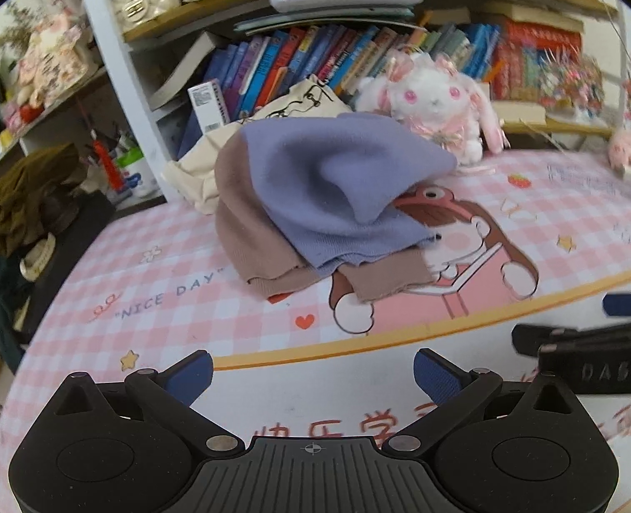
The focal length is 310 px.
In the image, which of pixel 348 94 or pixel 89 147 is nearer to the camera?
pixel 348 94

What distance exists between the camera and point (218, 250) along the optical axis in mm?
376

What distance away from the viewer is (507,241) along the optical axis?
11.25 inches

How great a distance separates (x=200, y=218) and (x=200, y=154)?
0.11 meters

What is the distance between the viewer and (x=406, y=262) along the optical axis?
0.29 metres

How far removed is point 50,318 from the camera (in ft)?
1.17

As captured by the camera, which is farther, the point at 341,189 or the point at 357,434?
the point at 341,189

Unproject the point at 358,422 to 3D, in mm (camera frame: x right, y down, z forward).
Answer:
(29, 112, 188)

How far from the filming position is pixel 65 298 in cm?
38.8

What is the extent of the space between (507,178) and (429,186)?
123 mm

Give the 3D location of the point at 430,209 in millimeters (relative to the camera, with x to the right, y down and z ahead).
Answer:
(136, -57, 351)

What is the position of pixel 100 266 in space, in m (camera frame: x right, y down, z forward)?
(-0.357, 0.010, 0.428)

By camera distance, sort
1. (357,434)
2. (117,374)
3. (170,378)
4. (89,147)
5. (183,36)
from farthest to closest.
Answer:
1. (89,147)
2. (183,36)
3. (117,374)
4. (357,434)
5. (170,378)

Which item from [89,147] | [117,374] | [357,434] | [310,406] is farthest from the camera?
[89,147]

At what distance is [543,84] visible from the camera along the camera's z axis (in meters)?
0.40

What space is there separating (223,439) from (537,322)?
10.03 inches

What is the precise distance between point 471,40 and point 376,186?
43.7 centimetres

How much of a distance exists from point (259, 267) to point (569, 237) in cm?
34.8

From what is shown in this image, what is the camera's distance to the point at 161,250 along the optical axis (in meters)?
0.41

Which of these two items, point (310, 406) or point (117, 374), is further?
point (117, 374)

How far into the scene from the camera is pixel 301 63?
45.7 centimetres

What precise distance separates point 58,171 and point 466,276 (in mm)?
718

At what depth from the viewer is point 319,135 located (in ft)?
0.84
